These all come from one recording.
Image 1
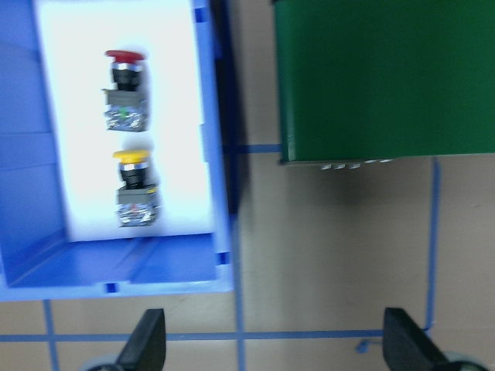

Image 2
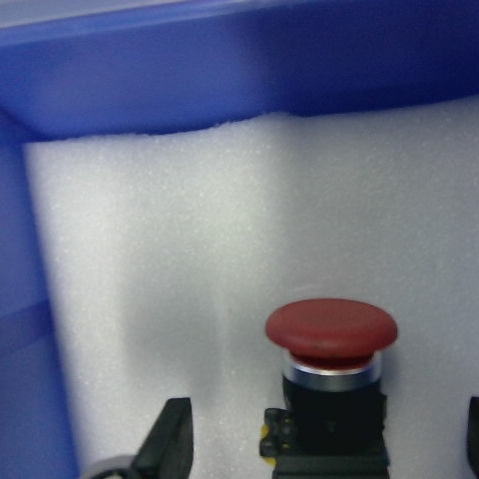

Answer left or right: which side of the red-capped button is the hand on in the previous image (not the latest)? right
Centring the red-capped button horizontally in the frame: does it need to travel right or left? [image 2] left
